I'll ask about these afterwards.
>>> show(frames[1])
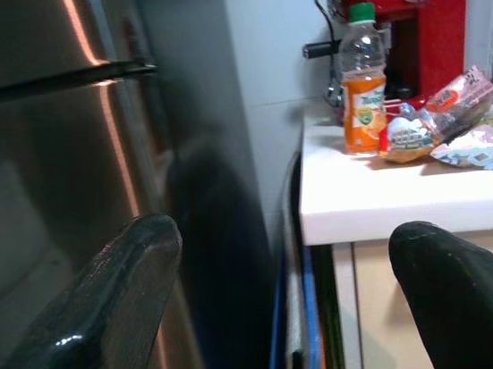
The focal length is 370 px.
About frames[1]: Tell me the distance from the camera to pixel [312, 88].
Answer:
858 mm
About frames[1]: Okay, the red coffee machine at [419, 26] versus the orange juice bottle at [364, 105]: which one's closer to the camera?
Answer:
the orange juice bottle
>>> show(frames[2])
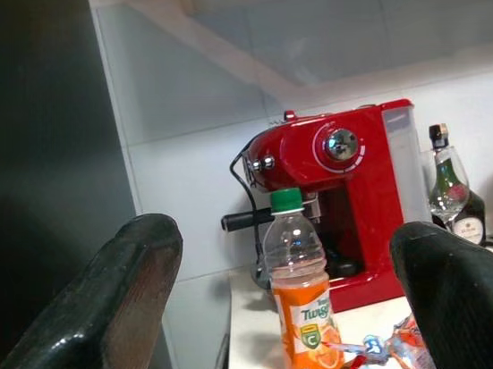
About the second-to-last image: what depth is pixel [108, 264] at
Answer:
71 mm
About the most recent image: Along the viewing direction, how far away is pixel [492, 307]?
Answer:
59 mm
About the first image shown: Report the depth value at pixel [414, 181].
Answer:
350 mm
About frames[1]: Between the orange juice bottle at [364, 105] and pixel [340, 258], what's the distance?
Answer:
209 mm
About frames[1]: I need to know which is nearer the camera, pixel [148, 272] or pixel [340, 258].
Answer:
pixel [148, 272]
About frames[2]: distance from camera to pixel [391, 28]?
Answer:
795 mm
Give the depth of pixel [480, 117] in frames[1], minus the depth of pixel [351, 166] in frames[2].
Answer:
-142 mm
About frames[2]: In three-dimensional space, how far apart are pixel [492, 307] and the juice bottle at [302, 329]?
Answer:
273 mm
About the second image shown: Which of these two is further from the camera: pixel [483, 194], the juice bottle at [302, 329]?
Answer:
pixel [483, 194]
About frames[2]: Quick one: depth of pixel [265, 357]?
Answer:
397 mm
